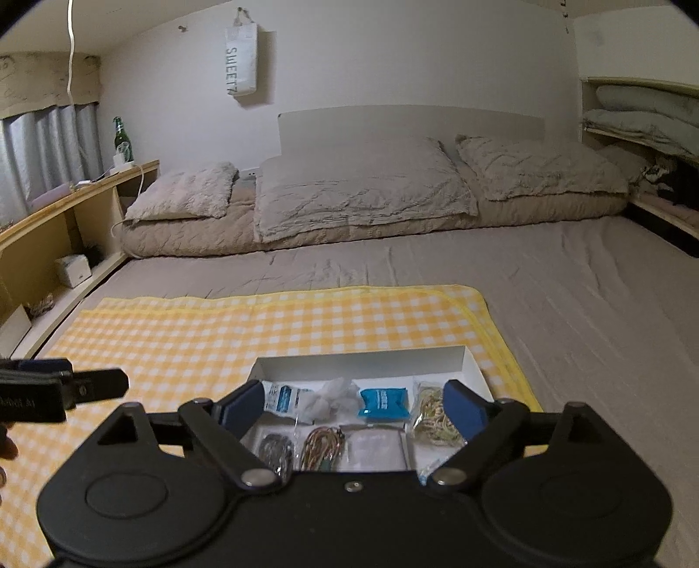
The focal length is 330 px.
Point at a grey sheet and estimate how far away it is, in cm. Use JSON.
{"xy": [590, 297], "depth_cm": 59.1}
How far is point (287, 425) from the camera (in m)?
0.402
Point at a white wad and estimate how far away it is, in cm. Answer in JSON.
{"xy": [330, 398], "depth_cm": 41.0}
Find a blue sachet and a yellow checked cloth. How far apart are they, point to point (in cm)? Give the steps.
Blue sachet: at (385, 404), depth ≈ 40.7 cm
Yellow checked cloth: at (271, 332), depth ≈ 60.0 cm
Offset across the image ≈ 21.3 cm
Depth offset = 60.0 - 40.7 = 19.3 cm
Total distance = √(offset across the image² + depth offset²) = √(21.3² + 19.3²) = 28.7 cm
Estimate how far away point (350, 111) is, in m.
1.107
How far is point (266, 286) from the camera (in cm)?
75.6
